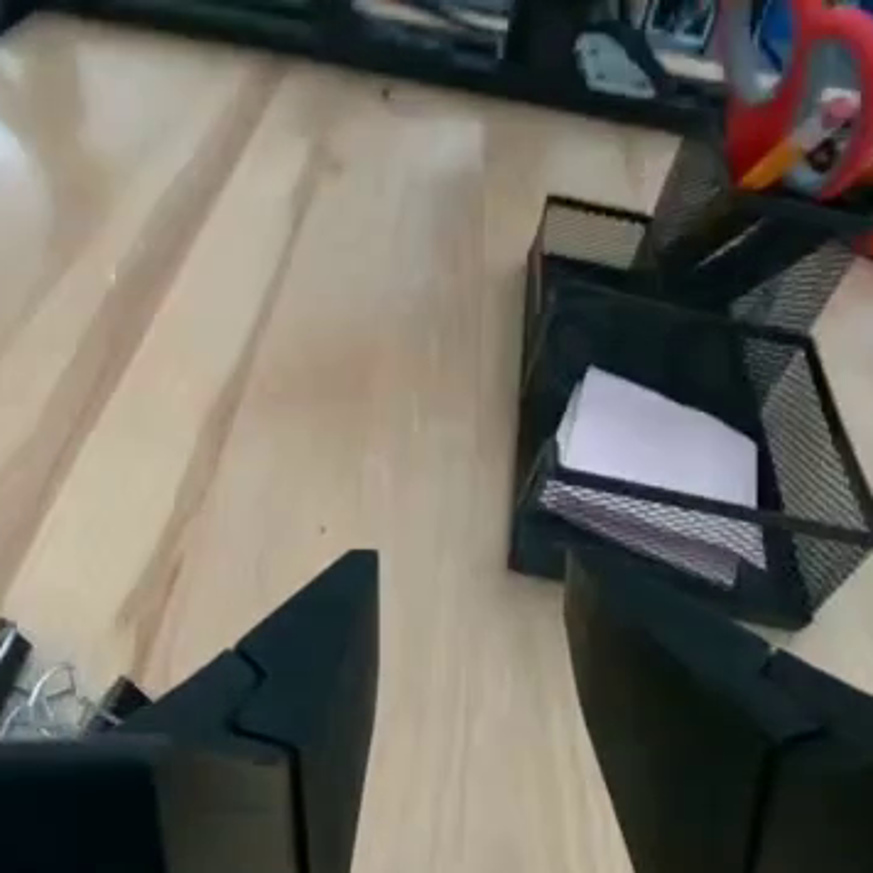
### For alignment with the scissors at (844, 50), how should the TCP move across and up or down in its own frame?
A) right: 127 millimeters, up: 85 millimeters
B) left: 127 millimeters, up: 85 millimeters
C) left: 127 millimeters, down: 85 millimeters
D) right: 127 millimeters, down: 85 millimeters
A) right: 127 millimeters, up: 85 millimeters

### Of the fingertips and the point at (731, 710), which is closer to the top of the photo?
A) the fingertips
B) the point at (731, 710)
A) the fingertips

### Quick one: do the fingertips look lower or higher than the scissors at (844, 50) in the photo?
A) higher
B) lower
B) lower

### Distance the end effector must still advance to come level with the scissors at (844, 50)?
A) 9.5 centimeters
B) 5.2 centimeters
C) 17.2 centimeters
C) 17.2 centimeters

